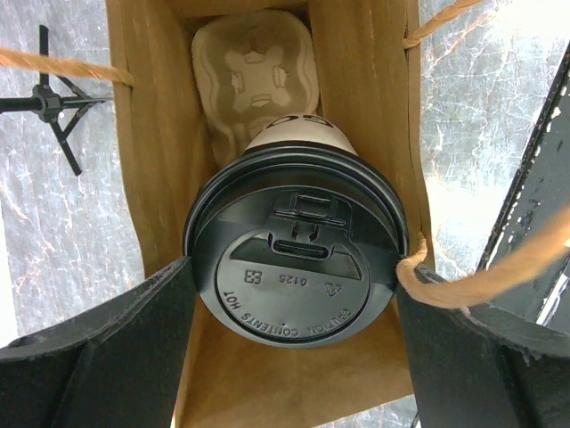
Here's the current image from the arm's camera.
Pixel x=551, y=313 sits 35 cm from the camera.
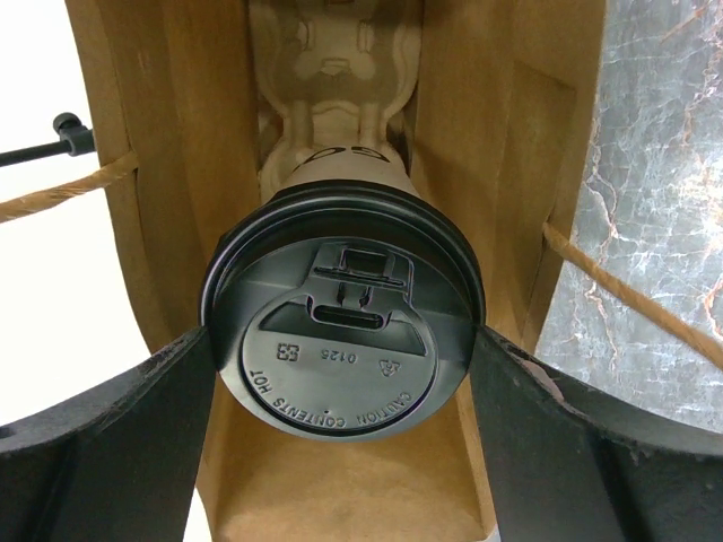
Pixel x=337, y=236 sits 12 cm from the camera.
